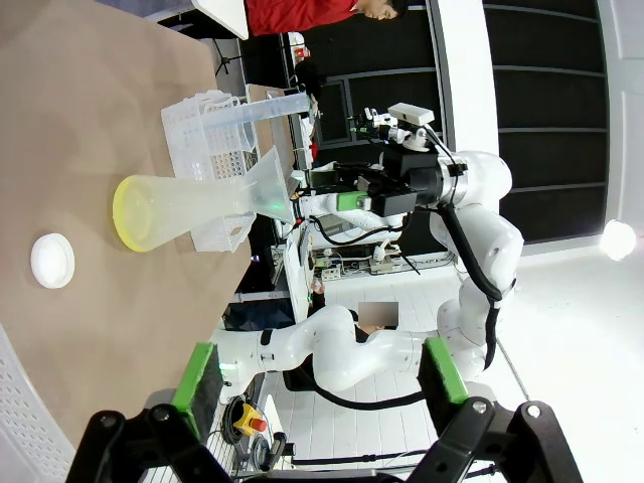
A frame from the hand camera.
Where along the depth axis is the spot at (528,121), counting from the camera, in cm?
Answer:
411.2
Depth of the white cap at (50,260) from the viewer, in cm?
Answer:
27.9
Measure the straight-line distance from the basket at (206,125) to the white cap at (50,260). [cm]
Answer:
38.2
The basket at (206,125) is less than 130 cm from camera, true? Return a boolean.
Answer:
true
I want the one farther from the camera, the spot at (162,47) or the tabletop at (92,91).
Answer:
spot at (162,47)
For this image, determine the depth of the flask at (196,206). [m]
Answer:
0.413
